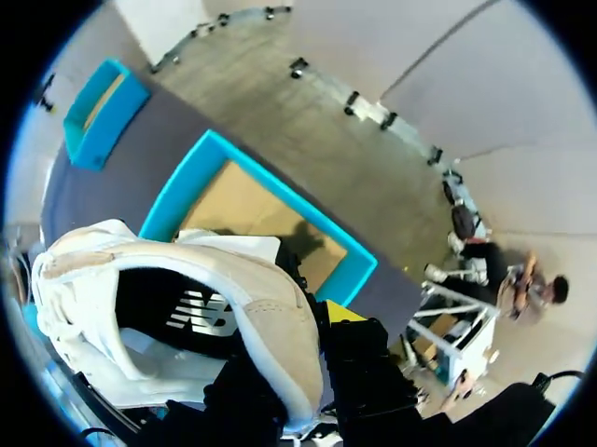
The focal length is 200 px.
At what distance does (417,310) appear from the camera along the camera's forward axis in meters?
0.514

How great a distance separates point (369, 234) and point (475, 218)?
126.7 cm

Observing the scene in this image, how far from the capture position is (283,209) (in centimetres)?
42.8

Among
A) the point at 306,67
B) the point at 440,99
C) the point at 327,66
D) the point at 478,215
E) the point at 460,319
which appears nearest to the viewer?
the point at 440,99

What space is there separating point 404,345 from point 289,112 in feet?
6.884

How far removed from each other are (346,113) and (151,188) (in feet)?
4.325

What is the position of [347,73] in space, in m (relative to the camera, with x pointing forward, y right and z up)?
(1.012, 0.245, 1.067)

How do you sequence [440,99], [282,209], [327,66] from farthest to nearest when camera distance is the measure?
[327,66] > [440,99] > [282,209]

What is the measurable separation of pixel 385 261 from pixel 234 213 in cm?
39.0

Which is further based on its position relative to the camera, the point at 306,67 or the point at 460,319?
the point at 306,67

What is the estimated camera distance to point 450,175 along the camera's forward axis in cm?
138.1

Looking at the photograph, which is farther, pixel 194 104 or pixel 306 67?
pixel 306 67

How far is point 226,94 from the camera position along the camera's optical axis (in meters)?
1.096

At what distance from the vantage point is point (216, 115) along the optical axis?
109.6cm

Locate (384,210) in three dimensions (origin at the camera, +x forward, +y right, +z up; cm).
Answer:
(132.0, 51.8, 13.0)

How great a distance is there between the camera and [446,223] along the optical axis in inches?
56.98

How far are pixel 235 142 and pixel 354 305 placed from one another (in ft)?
1.647

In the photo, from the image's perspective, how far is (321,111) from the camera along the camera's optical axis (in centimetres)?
121.6

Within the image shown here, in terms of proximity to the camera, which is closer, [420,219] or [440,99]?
[440,99]

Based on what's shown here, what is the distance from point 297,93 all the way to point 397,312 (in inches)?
57.23

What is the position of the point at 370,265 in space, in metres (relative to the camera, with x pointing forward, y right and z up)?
(0.325, 0.102, -0.063)

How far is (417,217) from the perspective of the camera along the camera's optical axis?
1.378 metres

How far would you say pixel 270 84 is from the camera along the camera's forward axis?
1146mm
